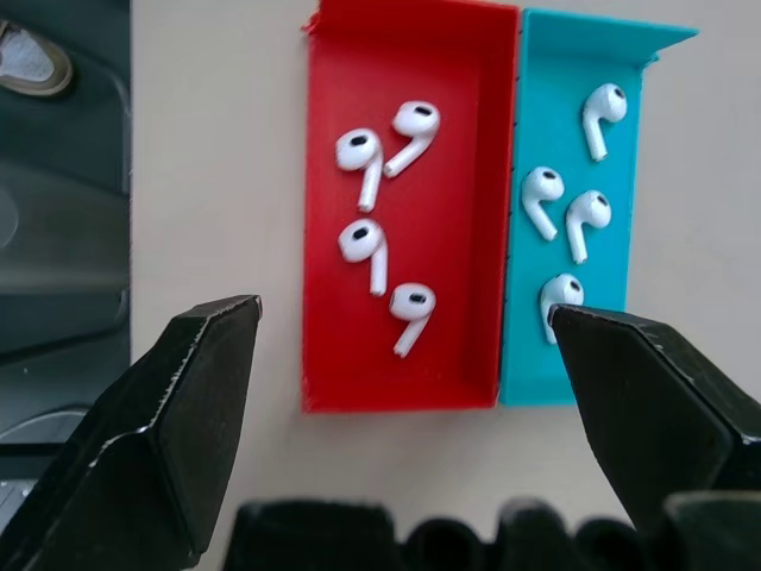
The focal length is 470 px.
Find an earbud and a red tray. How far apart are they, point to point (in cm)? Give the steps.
Earbud: at (416, 119), depth ~ 18.0 cm
Red tray: at (382, 54), depth ~ 18.7 cm
Gap across the image ~ 3.1 cm
Depth gap = 18.7 - 18.0 = 0.7 cm
Straight-line distance = sqrt(gap across the image**2 + depth gap**2) = sqrt(3.1**2 + 0.7**2) = 3.2 cm
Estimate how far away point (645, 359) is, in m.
0.070
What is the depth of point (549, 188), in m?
0.193
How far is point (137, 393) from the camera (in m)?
0.060
